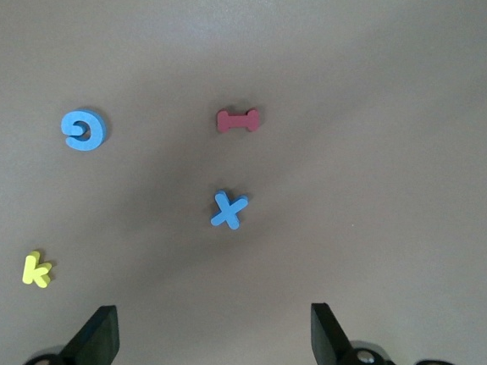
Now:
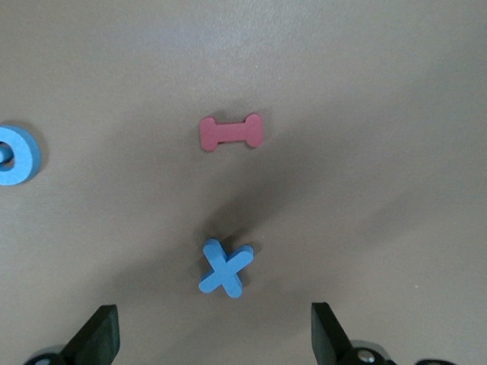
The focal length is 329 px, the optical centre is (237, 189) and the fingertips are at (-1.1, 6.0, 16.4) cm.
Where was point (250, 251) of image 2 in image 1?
[245, 199]
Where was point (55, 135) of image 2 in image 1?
[117, 117]
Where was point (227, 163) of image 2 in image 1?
[233, 141]
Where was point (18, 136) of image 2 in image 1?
[94, 118]
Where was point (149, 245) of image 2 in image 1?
[177, 193]
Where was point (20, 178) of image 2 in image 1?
[94, 146]
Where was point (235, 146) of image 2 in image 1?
[239, 129]
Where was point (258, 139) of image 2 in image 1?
[256, 125]
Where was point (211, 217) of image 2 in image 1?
[220, 175]
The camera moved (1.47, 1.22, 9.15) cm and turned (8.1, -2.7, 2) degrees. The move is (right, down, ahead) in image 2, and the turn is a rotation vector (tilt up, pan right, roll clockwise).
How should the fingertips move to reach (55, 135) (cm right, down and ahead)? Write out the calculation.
In image 1: (117, 117)
Lens distortion: small
Corrected for the turn = (117, 117) rotated by (-8.1, 2.7, -2) degrees = (135, 169)
Disparity in x = 135 - 55 = 80 px
Pixels from centre = 135 - 237 = -102 px
Depth = (focal length * move right - pixels from centre * move ahead) / disparity = (329 * 1.47 - (-102) * 9.15) / 80 = (483.63 - (-933.3)) / 80 = 1416.93 / 80 = 17.7 cm
Right of the camera = (x - centre x) * depth / focal length = (55 - 237) * 17.7 / 329 = -9.8 cm
Down from the camera = (y - centre y) * depth / focal length = (135 - 189) * 17.7 / 329 = -2.9 cm
From the fingertips = (right, down, depth) - fingertips = (-9.8, -2.9, 17.7) - (-1.1, 6.0, 16.4) = (-8.7, -8.9, 1.3) cm
Would the fingertips close on that exact spot? no
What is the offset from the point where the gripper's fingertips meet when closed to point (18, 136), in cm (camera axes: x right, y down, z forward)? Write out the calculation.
In image 1: (94, 118)
Lens distortion: small
Corrected for the turn = (94, 118) rotated by (-8.1, 2.7, -2) degrees = (113, 171)
Disparity in x = 113 - 18 = 95 px
Pixels from centre = 113 - 237 = -124 px
Depth = (focal length * move right - pixels from centre * move ahead) / disparity = (329 * 1.47 - (-124) * 9.15) / 95 = (483.63 - (-1134.6)) / 95 = 1618.23 / 95 = 17.0 cm
Right of the camera ≈ -11.5 cm
Down from the camera ≈ -2.7 cm
From the fingertips = (right, down, depth) - fingertips = (-11.5, -2.7, 17.0) - (-1.1, 6.0, 16.4) = (-10.4, -8.7, 0.6) cm
Would the fingertips close on that exact spot? no
